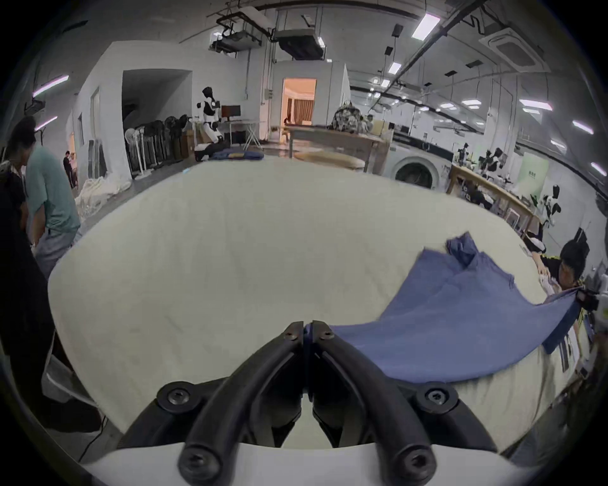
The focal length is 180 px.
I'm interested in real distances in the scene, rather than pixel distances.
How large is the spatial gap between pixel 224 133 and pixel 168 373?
3.915 m

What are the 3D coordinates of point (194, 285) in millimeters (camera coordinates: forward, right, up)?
(238, -166, -63)

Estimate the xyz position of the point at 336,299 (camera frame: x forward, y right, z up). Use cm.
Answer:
(25.2, 4.7, -8.1)

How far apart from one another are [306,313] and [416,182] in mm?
1564

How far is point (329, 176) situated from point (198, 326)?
665 mm

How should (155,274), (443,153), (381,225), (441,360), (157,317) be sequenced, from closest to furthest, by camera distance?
(441,360)
(157,317)
(155,274)
(381,225)
(443,153)

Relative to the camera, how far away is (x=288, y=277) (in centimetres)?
27.4

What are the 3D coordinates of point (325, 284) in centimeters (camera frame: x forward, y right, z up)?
(27.1, 3.3, -6.3)

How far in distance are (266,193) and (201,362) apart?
430mm

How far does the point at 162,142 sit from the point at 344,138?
425.8 cm

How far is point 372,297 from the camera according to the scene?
26.0cm

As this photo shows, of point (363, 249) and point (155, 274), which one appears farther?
point (363, 249)

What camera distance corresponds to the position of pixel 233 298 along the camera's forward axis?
0.233 metres

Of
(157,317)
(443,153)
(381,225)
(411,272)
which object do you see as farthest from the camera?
(443,153)

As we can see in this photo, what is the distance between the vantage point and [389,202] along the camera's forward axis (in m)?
0.566

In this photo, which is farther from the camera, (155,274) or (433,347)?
(155,274)

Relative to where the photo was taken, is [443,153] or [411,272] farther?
[443,153]

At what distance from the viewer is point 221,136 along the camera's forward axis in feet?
9.468

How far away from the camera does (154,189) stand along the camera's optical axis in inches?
19.03

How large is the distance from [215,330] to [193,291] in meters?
0.074

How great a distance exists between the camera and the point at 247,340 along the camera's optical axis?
7.49 inches

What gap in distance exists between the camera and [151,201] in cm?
41.8

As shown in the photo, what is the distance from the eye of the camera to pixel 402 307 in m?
0.244
